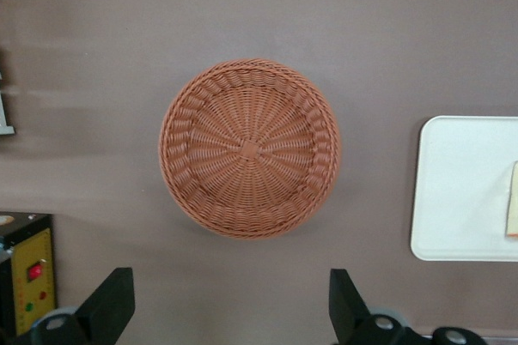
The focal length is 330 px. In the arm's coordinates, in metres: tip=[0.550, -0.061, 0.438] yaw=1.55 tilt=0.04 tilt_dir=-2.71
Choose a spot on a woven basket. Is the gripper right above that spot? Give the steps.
Woven basket: pixel (250, 144)
Spot straight below the gripper: (255, 165)
Error right in the picture ≈ -0.008 m
Error up in the picture ≈ 0.036 m
Picture right, in the arm's axes = (cos(yaw), sin(yaw)) = (cos(1.55), sin(1.55)) = (0.021, 1.000)
Picture up, in the arm's axes = (-sin(yaw), cos(yaw)) = (-1.000, 0.021)
Move = error right × picture right + error up × picture up = -0.008 × (0.021, 1.000) + 0.036 × (-1.000, 0.021) = (-0.036, -0.007) m
New position = tip + move = (0.550, -0.061) + (-0.036, -0.007) = (0.514, -0.068) m
Distance to move = √((-0.036)² + (-0.007)²) = 0.037 m
Lined up (within 0.02 m)? 0.037 ≥ 0.02, so no
